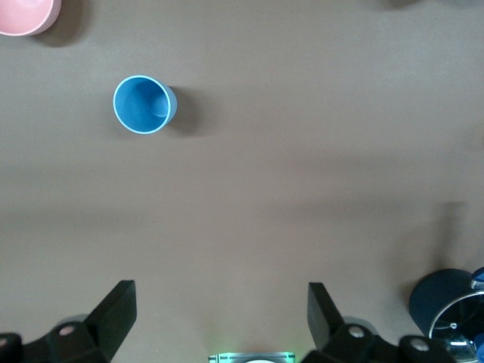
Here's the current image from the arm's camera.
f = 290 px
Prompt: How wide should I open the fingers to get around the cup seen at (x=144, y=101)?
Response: My estimate is 0.082 metres.

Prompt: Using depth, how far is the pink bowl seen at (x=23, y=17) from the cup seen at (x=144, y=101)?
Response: Best guess: 0.216 metres.

